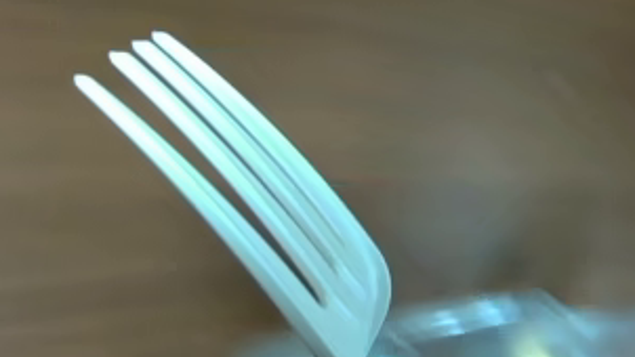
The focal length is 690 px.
Input: how far past pixel (47, 292) is pixel (411, 17), depth-wise
(Unit: cm) Digits only.
Output: 12.3
Input: Tell me which of pixel (535, 229) and pixel (608, 36) is more distant from the lens.
Output: pixel (608, 36)
Input: Which would the camera see as farther away: pixel (593, 316) or pixel (62, 213)?
Output: pixel (593, 316)
Input: what is distance of pixel (587, 353) to the camera
(Unit: cm) Digits only.
Output: 44.4
Input: How far would I have to move to get from pixel (62, 213) to pixel (411, 17) in a straight line? (Unit: cm) Digits only.
Output: 23.2
Input: How far apart, point to point, are pixel (47, 292) and pixel (587, 353)? (Unit: cm) Digits only.
Output: 33.6
